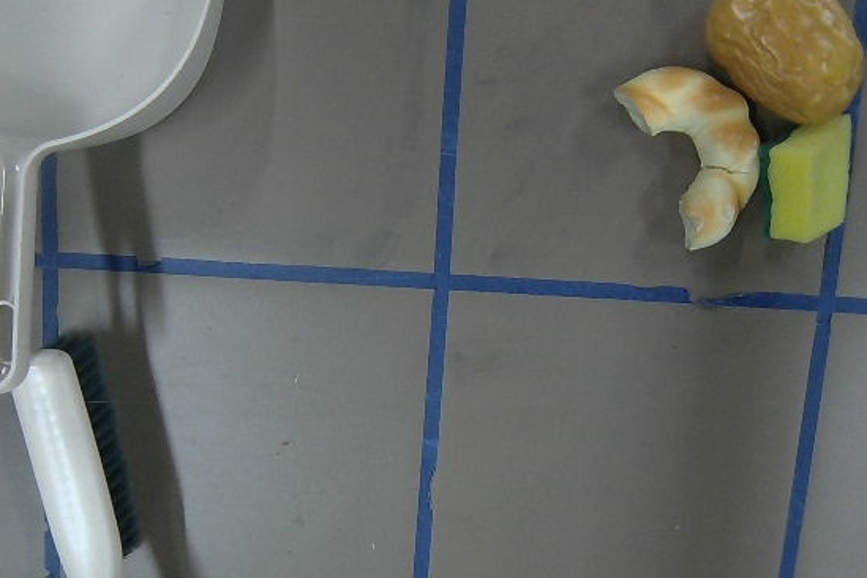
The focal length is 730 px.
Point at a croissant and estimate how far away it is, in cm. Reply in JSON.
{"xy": [673, 98], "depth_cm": 40.7}
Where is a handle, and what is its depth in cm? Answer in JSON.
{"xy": [7, 183], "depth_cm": 38.5}
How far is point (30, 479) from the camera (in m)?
0.474
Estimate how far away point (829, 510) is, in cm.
46.6
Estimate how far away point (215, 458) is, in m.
0.470
